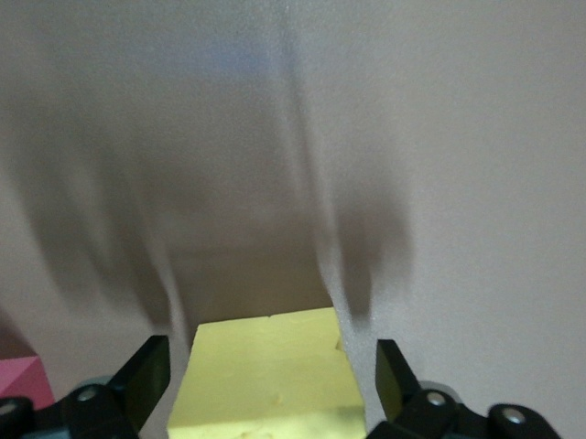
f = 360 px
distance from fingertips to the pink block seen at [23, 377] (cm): 11
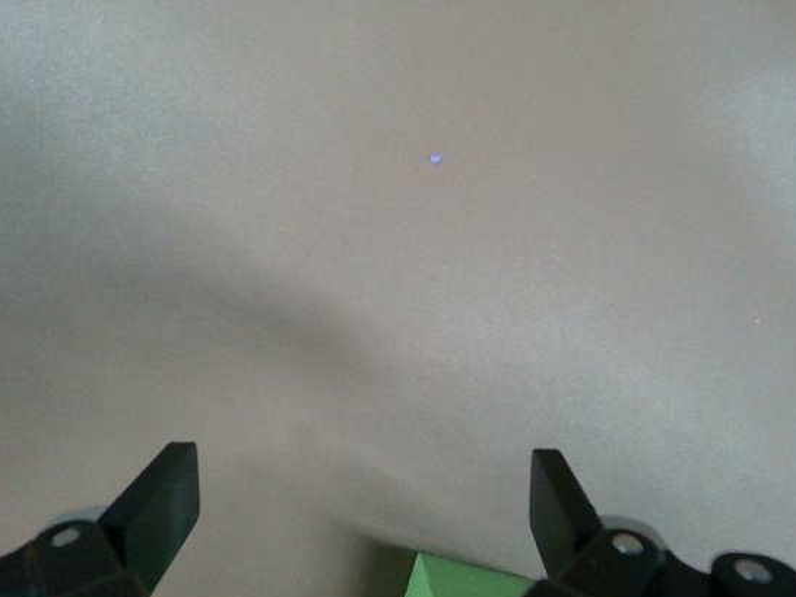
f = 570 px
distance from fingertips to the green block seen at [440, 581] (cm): 10
